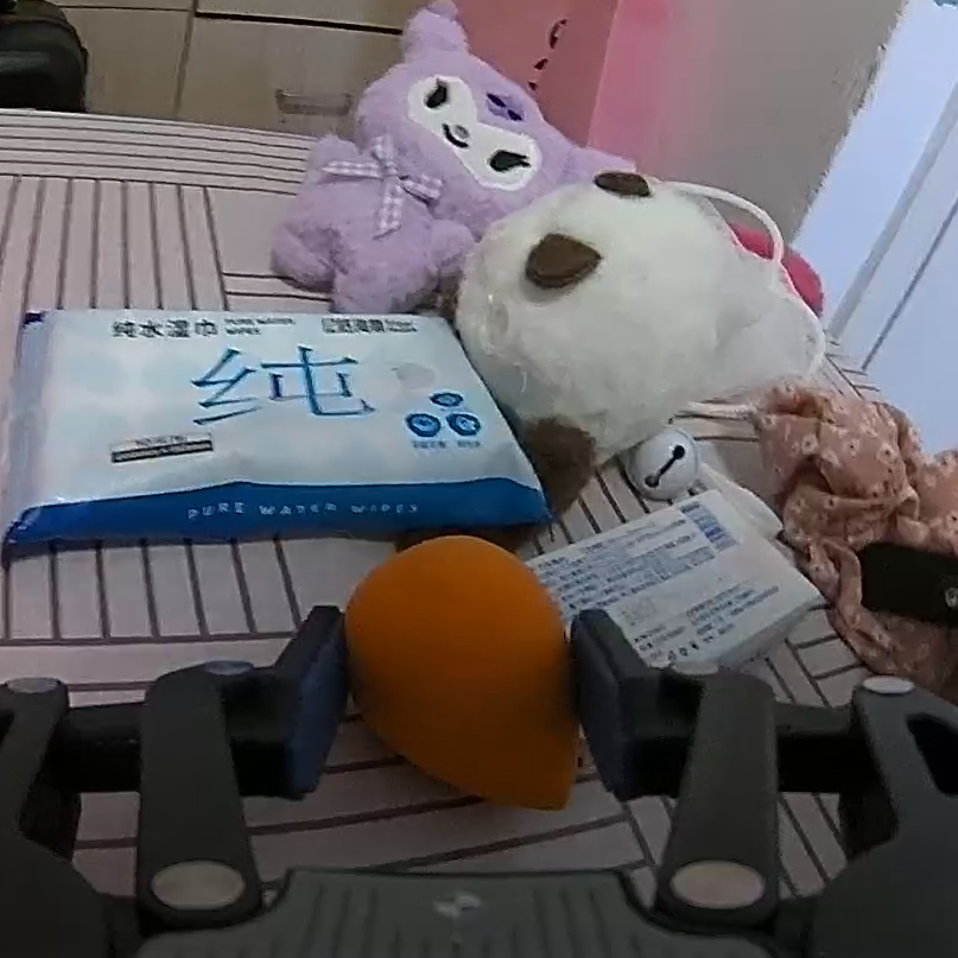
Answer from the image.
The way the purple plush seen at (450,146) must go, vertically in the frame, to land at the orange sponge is down.
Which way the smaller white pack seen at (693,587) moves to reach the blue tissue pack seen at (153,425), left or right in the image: left.
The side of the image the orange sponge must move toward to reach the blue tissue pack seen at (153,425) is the left.
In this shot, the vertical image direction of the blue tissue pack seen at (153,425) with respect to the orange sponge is up.
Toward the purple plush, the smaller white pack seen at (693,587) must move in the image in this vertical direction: up.
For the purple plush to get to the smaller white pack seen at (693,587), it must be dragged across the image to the right.
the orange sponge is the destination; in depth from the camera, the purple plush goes closer
